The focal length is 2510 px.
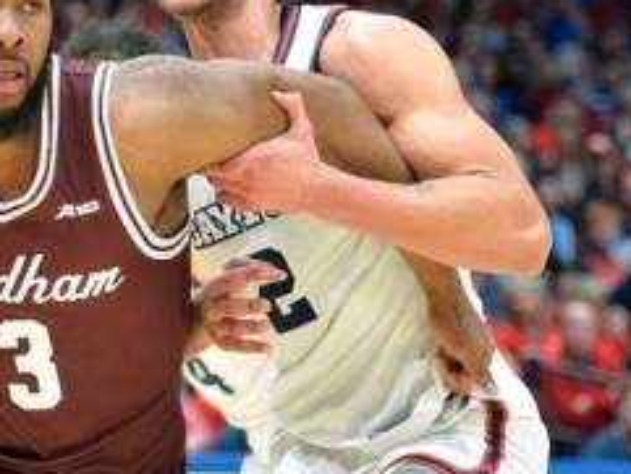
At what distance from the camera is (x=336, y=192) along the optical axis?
155 inches

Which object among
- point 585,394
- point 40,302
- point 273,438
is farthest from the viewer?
point 585,394

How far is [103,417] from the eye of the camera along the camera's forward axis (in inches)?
159

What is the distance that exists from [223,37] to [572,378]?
697cm

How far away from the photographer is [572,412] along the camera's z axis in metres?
11.4

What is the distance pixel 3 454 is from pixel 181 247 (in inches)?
17.5

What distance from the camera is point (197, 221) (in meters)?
4.47

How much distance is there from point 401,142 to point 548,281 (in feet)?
30.9

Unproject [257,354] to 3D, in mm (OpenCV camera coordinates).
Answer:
(-98, 200, 4286)

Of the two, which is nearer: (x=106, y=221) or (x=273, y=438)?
(x=106, y=221)

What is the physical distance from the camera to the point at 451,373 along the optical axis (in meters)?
4.45

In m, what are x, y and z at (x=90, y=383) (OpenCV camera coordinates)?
(-0.36, 0.23, 4.00)

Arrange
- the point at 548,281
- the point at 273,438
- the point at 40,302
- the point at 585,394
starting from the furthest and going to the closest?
1. the point at 548,281
2. the point at 585,394
3. the point at 273,438
4. the point at 40,302

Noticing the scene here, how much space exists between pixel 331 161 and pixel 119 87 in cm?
38

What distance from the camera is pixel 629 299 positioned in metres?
13.2

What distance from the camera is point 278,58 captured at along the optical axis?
442 cm

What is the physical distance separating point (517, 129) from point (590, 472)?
649 cm

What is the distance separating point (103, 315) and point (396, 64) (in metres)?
0.70

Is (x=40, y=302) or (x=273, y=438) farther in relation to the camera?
(x=273, y=438)

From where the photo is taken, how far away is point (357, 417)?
14.9ft

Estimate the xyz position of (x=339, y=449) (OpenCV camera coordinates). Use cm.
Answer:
(4, 38, 453)

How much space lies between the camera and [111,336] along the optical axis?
3991 mm

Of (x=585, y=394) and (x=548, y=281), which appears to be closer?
(x=585, y=394)
